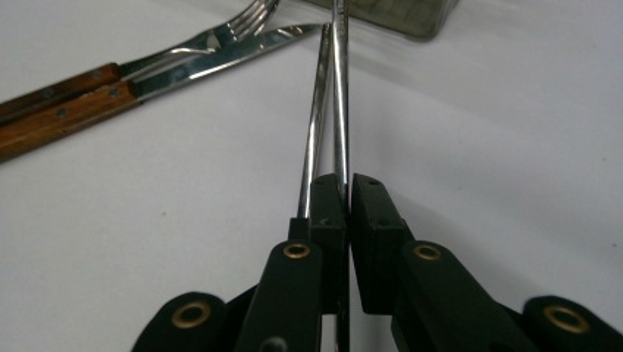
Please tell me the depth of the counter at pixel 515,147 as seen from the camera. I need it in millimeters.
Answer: 136
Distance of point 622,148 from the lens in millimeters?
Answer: 131
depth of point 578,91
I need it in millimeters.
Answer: 147
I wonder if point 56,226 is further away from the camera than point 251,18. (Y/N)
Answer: N
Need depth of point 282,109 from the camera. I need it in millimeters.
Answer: 159
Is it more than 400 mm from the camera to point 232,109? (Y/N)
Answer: N
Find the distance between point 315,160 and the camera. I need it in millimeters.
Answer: 146
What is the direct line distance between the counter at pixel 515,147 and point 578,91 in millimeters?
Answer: 46
